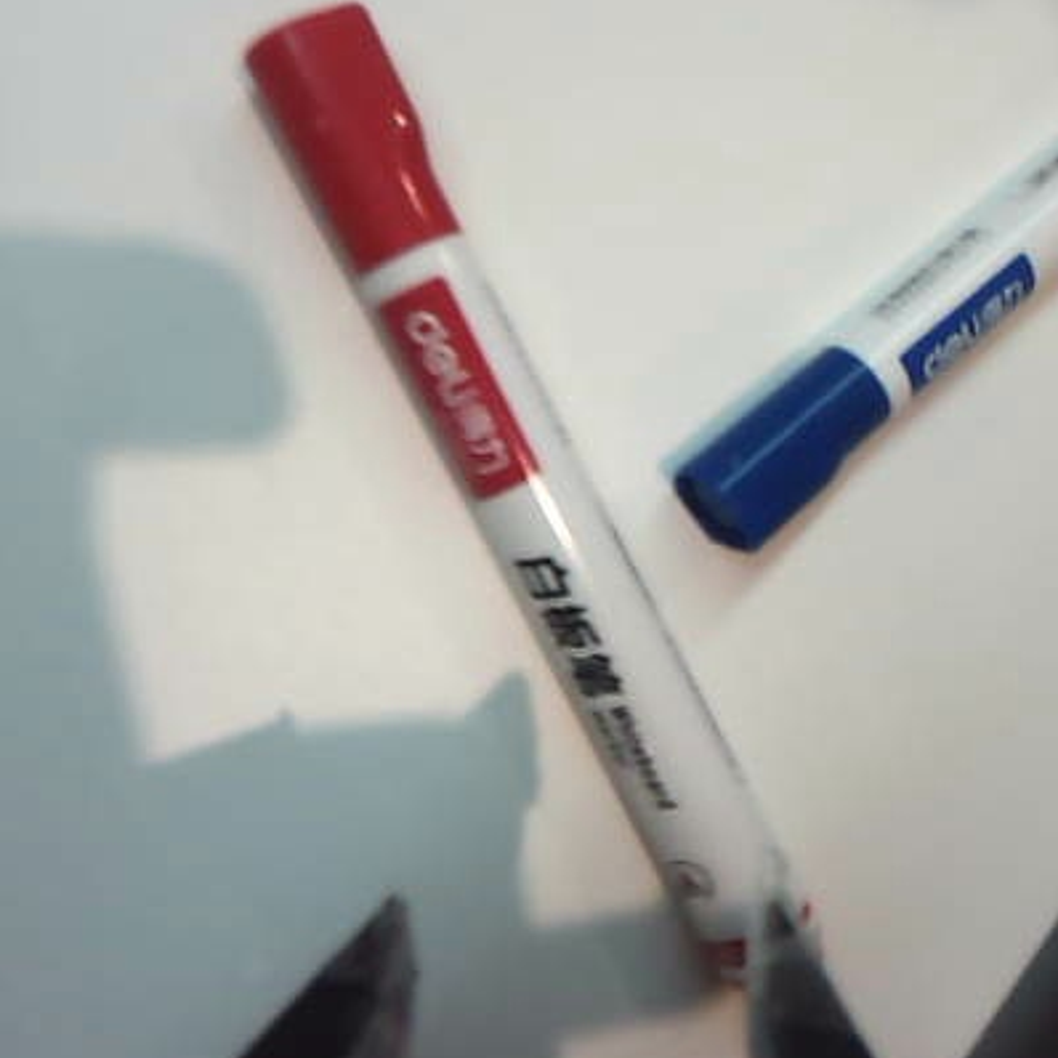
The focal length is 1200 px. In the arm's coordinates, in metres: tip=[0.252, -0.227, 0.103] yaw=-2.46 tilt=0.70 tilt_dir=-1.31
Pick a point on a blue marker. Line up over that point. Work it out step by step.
Blue marker: at (745, 485)
Where the gripper would land: (454, 803)
Offset right in the picture ≈ 0.037 m
Offset up in the picture ≈ 0.044 m
Picture right, in the arm's axes = (cos(yaw), sin(yaw)) = (cos(-2.46), sin(-2.46)) = (-0.777, -0.630)
Picture up, in the arm's axes = (-sin(yaw), cos(yaw)) = (0.630, -0.777)
Move = offset right × picture right + offset up × picture up = 0.037 × (-0.777, -0.630) + 0.044 × (0.630, -0.777) = (-0.001, -0.057) m
Goal = tip + move = (0.252, -0.227) + (-0.001, -0.057) = (0.251, -0.284) m
Distance to move = √((-0.001)² + (-0.057)²) = 0.057 m
Lined up to begin with (within 0.02 m)? 0.057 ≥ 0.02, so no
